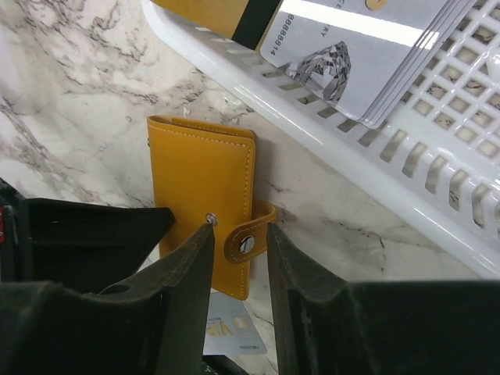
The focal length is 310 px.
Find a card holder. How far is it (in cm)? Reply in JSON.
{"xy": [201, 160], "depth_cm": 16.8}
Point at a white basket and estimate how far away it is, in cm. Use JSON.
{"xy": [427, 164], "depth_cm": 12.5}
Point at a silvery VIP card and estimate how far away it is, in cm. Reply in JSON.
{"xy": [231, 333], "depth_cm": 23.2}
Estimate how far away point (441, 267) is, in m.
0.142
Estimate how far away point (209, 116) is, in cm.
17.8
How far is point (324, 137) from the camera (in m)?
0.107
